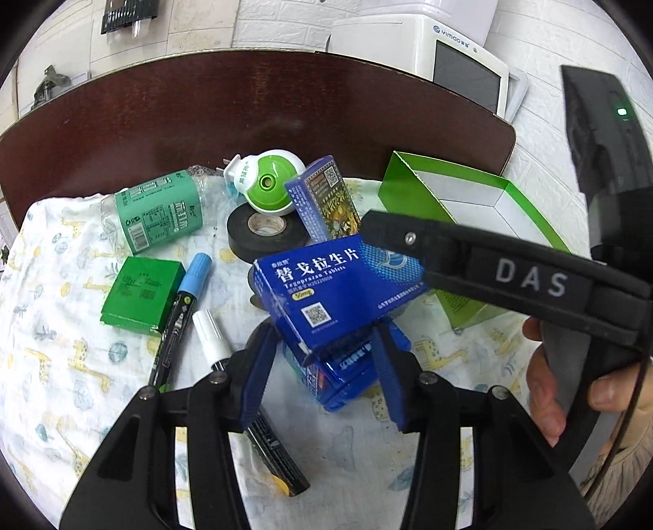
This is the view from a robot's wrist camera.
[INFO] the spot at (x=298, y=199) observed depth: 18.0 cm.
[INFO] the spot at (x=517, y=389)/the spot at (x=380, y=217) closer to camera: The spot at (x=380, y=217).
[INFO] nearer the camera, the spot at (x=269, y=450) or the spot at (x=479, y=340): The spot at (x=269, y=450).
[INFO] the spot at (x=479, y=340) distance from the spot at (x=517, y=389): 6.7 cm.
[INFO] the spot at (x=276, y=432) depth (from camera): 12.4 cm.
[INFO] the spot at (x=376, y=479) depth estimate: 11.1 cm.
